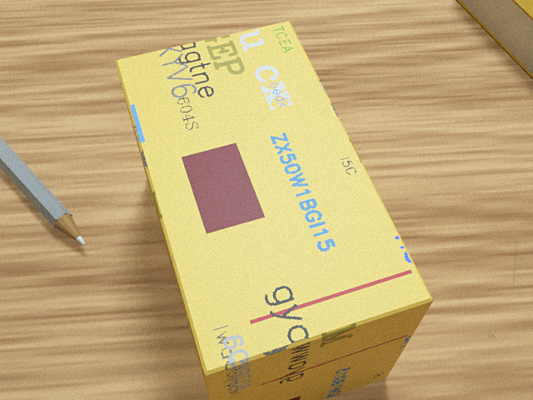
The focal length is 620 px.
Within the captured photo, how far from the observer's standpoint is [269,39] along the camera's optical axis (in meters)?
0.221

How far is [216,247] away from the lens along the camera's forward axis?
0.577 feet

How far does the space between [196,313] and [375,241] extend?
0.055 meters

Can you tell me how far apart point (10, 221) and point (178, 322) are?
88 millimetres

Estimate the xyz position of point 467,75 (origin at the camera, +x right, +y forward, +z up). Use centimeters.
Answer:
(10.2, 31.4, 6.3)

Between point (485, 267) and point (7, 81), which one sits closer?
point (485, 267)

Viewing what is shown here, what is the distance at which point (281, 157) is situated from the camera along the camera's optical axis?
0.193 metres

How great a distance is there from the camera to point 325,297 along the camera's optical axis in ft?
0.551

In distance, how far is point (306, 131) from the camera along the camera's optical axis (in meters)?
0.199

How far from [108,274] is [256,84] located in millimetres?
102

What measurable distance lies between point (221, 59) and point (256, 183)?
53 mm

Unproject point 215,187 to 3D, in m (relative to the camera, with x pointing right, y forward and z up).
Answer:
(-0.015, 0.187, 0.004)

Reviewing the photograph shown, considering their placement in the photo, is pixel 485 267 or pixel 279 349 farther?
pixel 485 267

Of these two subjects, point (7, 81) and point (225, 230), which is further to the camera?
point (7, 81)

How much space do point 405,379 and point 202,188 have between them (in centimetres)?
11.0

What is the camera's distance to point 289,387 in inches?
7.65

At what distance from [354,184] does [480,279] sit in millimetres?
97

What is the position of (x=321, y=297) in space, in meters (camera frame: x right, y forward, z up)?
(0.015, 0.168, -0.027)

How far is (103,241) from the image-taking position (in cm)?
26.1

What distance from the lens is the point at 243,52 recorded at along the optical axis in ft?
0.712

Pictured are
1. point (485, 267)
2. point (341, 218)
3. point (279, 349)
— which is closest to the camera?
point (279, 349)

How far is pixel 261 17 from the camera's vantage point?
335 millimetres

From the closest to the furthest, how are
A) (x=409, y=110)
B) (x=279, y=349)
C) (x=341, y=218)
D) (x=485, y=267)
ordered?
1. (x=279, y=349)
2. (x=341, y=218)
3. (x=485, y=267)
4. (x=409, y=110)
